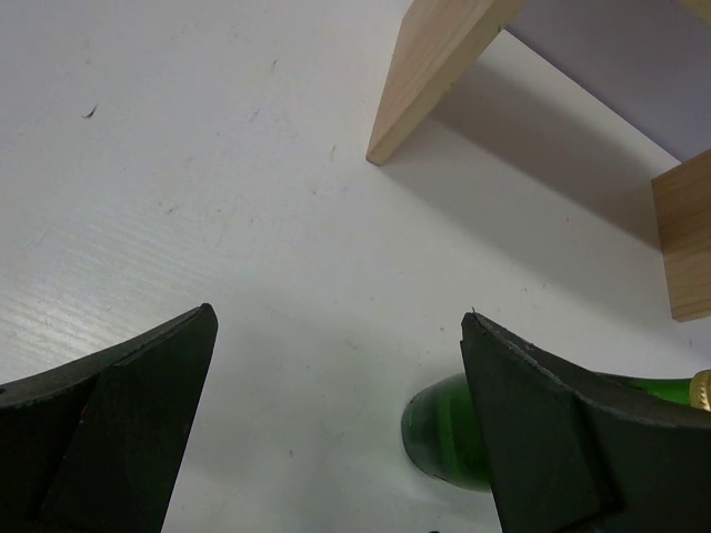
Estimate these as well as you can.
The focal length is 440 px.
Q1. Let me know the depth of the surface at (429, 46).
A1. 30.3 cm

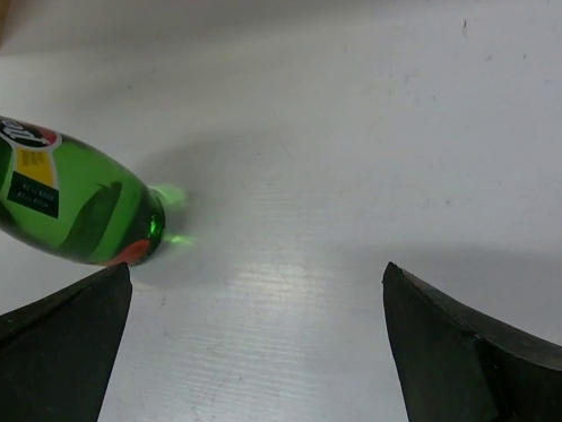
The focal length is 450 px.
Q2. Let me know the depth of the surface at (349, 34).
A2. 32.0 cm

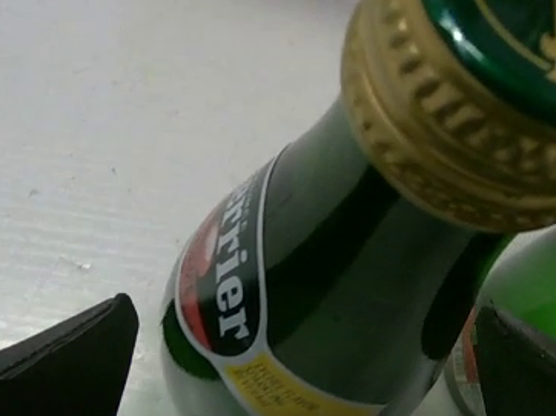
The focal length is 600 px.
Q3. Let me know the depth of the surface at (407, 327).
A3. 8.1 cm

